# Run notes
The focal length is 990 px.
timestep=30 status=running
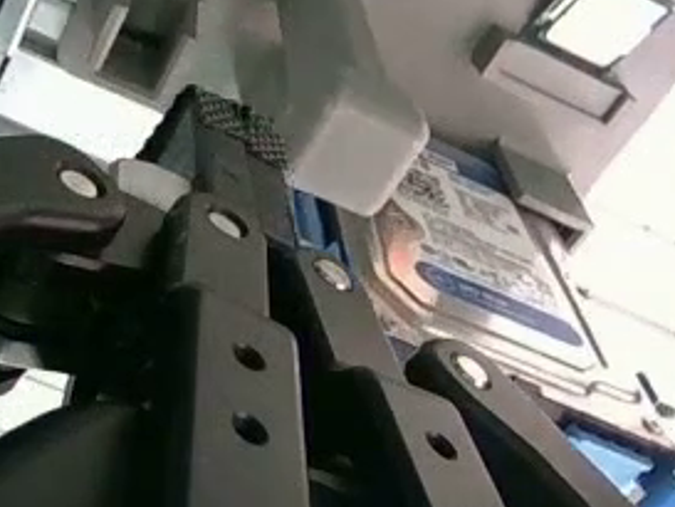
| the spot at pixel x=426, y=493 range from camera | 3.5in |
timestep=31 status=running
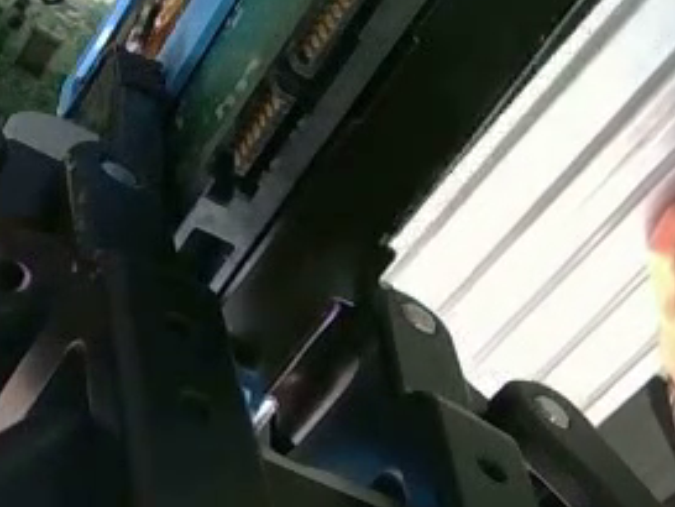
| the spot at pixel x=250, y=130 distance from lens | 4.9in |
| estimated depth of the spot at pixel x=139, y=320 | 3.4in |
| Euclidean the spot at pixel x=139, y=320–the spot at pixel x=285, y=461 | 0.8in |
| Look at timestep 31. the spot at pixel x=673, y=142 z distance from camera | 21.4in |
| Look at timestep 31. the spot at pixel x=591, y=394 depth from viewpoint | 24.9in |
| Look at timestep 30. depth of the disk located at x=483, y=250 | 13.0in |
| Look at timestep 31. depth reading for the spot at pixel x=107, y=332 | 3.3in |
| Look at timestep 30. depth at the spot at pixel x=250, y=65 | 14.6in |
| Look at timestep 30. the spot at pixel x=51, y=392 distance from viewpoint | 18.1in |
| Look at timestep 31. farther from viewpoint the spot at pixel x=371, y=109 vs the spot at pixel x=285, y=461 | The spot at pixel x=371, y=109 |
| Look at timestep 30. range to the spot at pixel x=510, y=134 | 15.8in |
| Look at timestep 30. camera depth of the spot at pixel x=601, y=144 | 16.1in |
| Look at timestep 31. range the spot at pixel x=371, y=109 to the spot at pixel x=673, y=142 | 17.8in |
